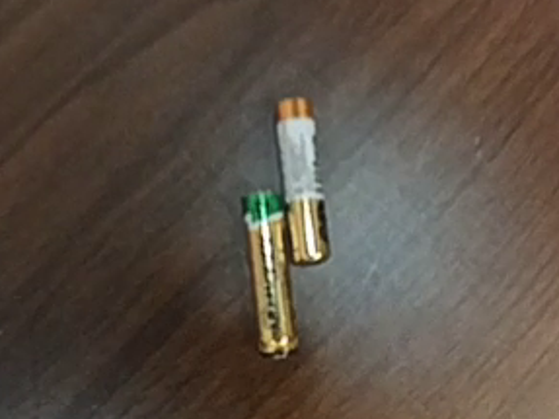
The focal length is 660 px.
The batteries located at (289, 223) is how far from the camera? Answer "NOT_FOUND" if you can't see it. 17.1 centimetres
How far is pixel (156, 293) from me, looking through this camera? 17.6 centimetres
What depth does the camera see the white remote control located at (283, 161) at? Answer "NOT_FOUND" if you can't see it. NOT_FOUND
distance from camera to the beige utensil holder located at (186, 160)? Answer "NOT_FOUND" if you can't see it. NOT_FOUND
